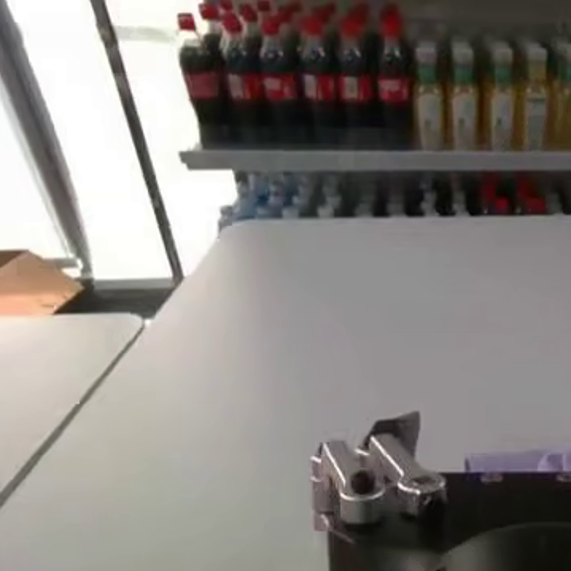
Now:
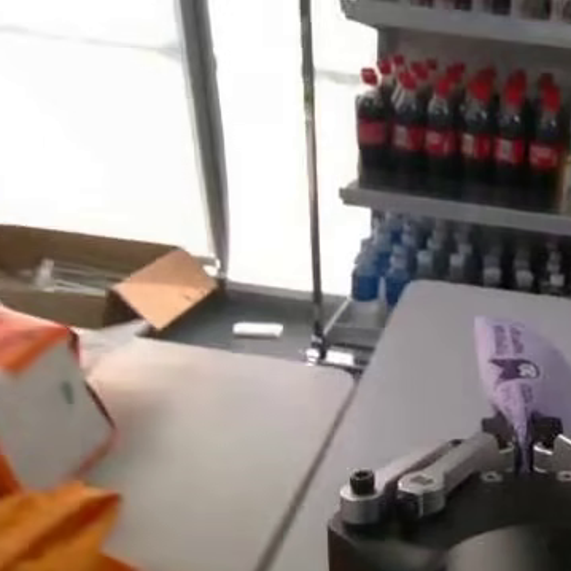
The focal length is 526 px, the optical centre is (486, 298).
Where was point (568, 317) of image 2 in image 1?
[402, 234]
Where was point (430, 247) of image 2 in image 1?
[295, 203]
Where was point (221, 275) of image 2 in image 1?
[86, 276]
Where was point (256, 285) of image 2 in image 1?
[131, 279]
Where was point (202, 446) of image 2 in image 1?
out of view
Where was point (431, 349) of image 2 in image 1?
[247, 283]
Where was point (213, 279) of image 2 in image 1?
[77, 281]
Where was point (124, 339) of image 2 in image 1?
out of view
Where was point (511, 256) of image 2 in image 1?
[384, 202]
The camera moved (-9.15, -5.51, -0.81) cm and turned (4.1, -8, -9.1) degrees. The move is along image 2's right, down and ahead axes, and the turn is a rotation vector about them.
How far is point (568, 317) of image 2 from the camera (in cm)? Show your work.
In image 1: (402, 234)
Lens distortion: small
With the camera's turn undone = (402, 234) rotated by (-4.1, 8, 9.1) degrees = (484, 266)
Disparity in x = 484 - 568 = -84 px
Pixels from centre = 484 - 486 = -2 px
Depth = (focal length · move right - pixels from centre · move ahead) / disparity = (526 · (-9.15) - (-2) · (-0.81)) / (-84) = (-4812.9 - 1.62) / (-84) = -4814.52 / (-84) = 57.3 cm
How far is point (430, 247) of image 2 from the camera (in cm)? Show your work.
In image 1: (295, 203)
Lens distortion: small
With the camera's turn undone = (295, 203) rotated by (-4.1, 8, 9.1) degrees = (389, 222)
Disparity in x = 389 - 430 = -41 px
Pixels from centre = 389 - 486 = -97 px
Depth = (focal length · move right - pixels from centre · move ahead) / disparity = (526 · (-9.15) - (-97) · (-0.81)) / (-41) = (-4812.9 - 78.57) / (-41) = -4891.47 / (-41) = 119.3 cm
